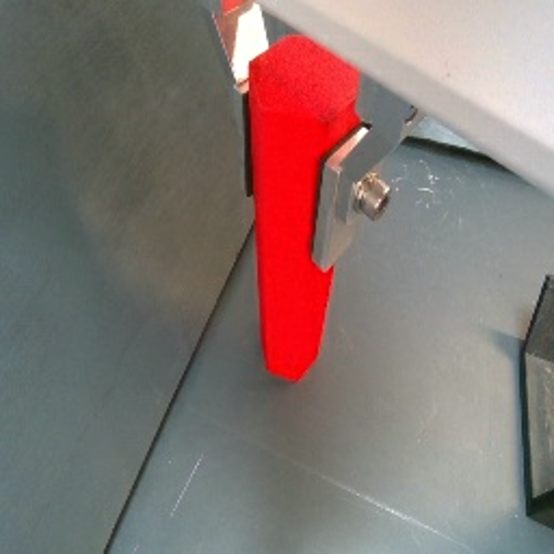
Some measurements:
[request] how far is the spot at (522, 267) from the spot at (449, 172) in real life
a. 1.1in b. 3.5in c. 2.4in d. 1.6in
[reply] b.
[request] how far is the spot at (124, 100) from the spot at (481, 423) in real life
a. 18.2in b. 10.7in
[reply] b.
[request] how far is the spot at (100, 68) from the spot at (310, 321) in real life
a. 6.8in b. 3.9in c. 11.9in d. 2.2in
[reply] a.
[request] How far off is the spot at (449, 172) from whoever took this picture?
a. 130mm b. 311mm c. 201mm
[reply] b.
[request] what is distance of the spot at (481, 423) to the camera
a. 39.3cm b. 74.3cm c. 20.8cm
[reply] c.
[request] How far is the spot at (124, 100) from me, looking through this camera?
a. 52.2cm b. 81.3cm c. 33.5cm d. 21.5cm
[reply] d.
